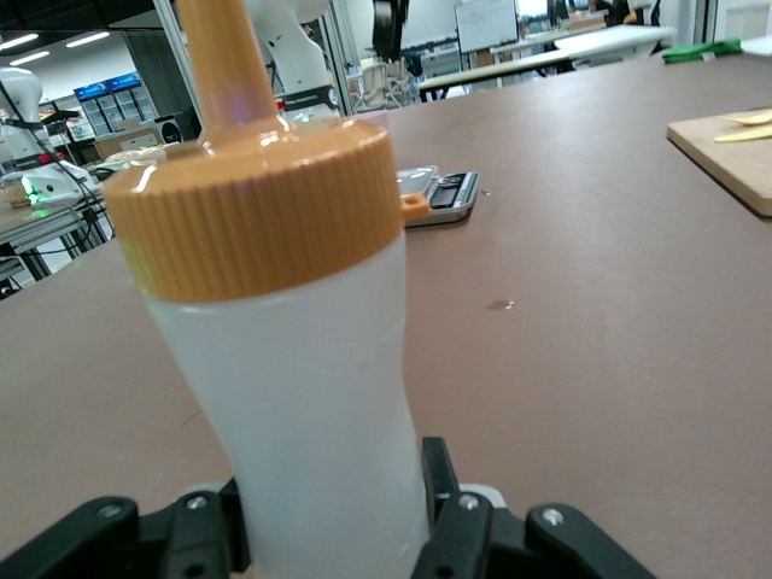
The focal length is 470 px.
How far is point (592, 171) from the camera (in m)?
0.58
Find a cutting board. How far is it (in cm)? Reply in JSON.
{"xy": [741, 165], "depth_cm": 45.1}
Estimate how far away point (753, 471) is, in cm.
19.1
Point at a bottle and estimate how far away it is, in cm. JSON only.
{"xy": [261, 238], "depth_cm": 6.7}
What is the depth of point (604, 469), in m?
0.21
